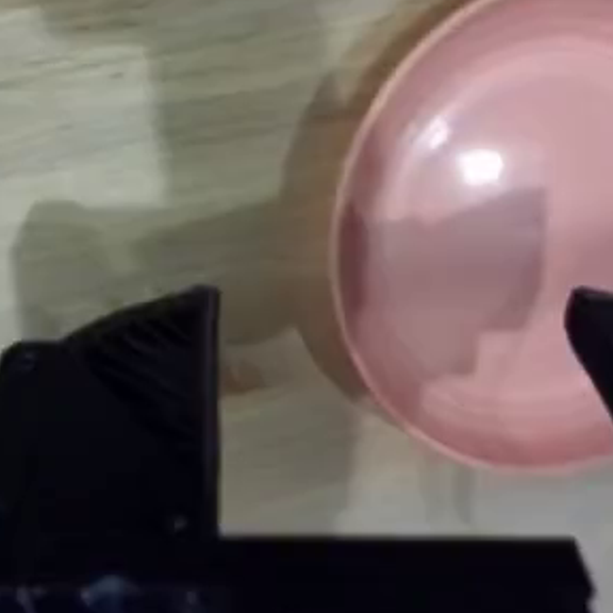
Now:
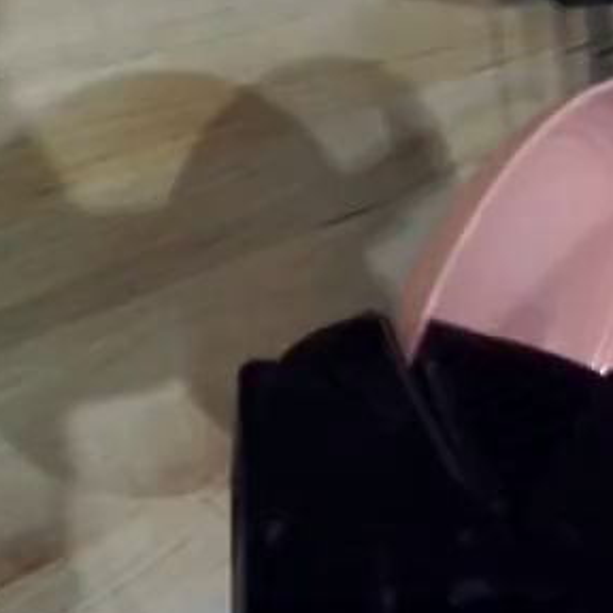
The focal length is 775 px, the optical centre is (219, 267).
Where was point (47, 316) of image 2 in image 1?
[299, 114]
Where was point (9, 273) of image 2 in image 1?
[266, 55]
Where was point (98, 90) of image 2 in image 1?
out of view
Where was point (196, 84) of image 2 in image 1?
out of view
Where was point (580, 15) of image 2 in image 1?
out of view
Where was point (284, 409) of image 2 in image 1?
on the gripper
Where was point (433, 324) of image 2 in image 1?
on the gripper
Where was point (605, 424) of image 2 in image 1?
on the gripper
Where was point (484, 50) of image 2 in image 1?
out of view
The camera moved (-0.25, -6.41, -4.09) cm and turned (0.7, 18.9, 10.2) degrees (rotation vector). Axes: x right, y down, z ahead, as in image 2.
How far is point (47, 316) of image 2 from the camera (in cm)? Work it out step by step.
In image 1: (299, 114)
Lens distortion: small
Without the rotation = (299, 114) rotated by (-0.7, -18.9, -10.2) degrees = (13, 131)
Disparity in y = 131 - 316 = -185 px
Pixels from centre = 131 - 267 = -136 px
Depth = (focal length · move down - pixels from centre · move ahead) / disparity = (775 · (-6.41) - (-136) · (-4.09)) / (-185) = (-4967.75 - 556.24) / (-185) = -5523.99 / (-185) = 29.9 cm
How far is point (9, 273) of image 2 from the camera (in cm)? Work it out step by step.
In image 1: (266, 55)
Lens distortion: small
Without the rotation = (266, 55) rotated by (-0.7, -18.9, -10.2) degrees = (-33, 75)
Disparity in y = 75 - 273 = -198 px
Pixels from centre = 75 - 267 = -192 px
Depth = (focal length · move down - pixels from centre · move ahead) / disparity = (775 · (-6.41) - (-192) · (-4.09)) / (-198) = (-4967.75 - 785.28) / (-198) = -5753.03 / (-198) = 29.1 cm
